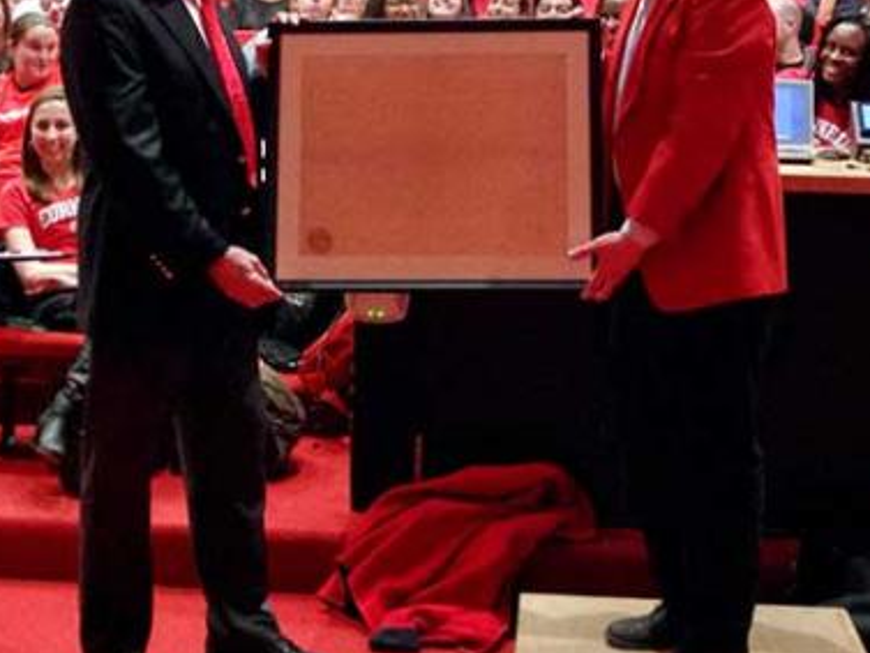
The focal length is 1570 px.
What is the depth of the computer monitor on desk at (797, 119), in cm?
327.5
